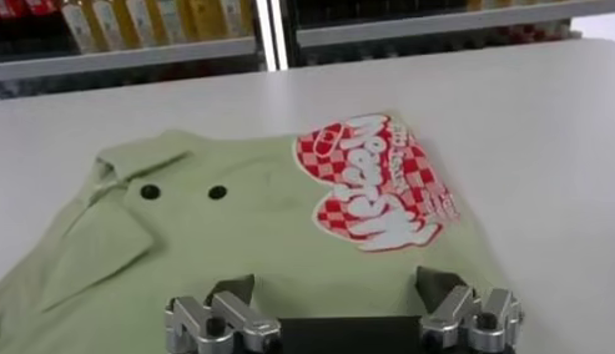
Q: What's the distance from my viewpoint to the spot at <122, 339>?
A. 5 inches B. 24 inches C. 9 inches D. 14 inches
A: C
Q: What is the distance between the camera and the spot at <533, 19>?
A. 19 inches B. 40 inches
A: B
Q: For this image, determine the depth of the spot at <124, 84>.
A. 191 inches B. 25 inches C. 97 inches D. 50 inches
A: D
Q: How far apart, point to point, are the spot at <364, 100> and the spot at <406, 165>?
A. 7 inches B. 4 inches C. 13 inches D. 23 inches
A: A
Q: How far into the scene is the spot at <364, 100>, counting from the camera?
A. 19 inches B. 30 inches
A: A
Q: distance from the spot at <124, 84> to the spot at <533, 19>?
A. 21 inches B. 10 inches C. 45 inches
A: C
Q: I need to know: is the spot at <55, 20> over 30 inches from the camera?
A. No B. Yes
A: B
